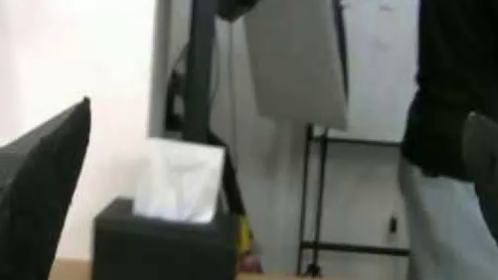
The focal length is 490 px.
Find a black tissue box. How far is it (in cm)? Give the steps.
Location: (154, 266)
Endpoints: (93, 250), (237, 269)
Size in pixels = √((237 - 93)² + (269 - 250)²) = 145 px
Real size ≈ 19.5 cm
Distance = focal length × real size / size in pixels = 490 × 19.5 / 145 = 65.9 cm
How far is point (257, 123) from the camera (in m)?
3.219
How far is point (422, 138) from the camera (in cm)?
138.6
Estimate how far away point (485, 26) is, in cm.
129.2
